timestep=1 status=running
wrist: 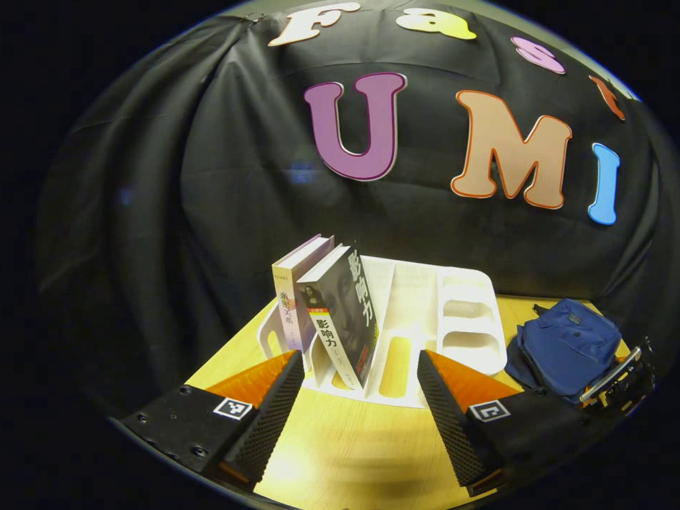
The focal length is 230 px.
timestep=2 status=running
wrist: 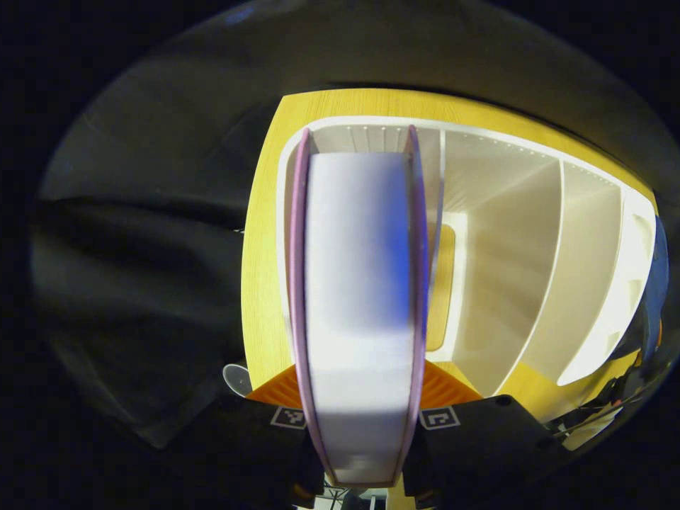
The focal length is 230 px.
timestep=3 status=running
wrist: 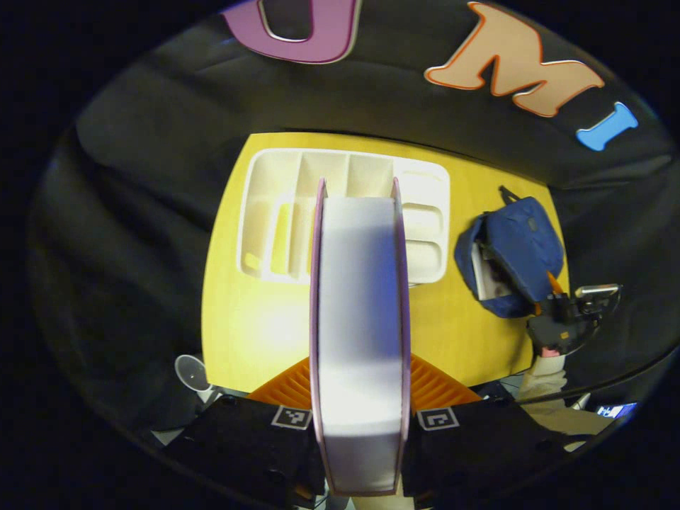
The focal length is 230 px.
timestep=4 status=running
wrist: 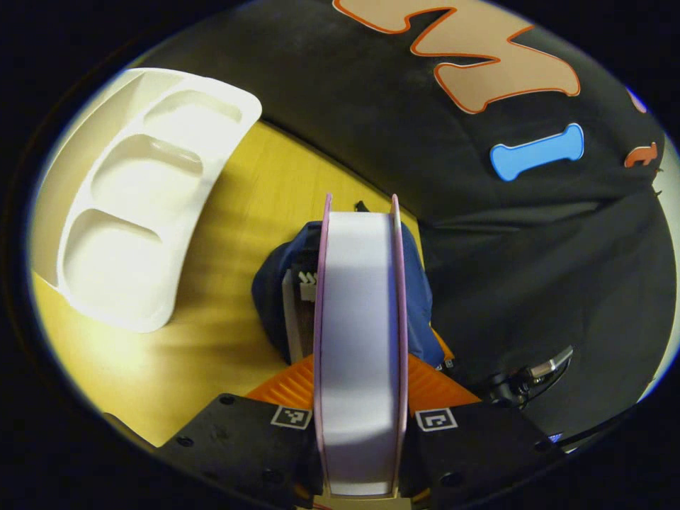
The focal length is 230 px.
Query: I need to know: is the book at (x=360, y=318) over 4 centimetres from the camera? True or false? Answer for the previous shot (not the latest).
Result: true
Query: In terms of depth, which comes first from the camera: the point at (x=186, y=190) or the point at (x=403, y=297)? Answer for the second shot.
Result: the point at (x=403, y=297)
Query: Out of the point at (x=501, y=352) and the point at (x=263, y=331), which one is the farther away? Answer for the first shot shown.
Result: the point at (x=263, y=331)
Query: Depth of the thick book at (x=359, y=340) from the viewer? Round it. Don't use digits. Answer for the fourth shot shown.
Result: eight centimetres
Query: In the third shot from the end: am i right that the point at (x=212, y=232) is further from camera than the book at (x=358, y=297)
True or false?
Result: true
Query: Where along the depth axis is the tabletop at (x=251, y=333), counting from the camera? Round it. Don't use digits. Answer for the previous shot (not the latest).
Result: forty-five centimetres
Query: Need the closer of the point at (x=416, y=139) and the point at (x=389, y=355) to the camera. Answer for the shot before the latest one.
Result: the point at (x=389, y=355)
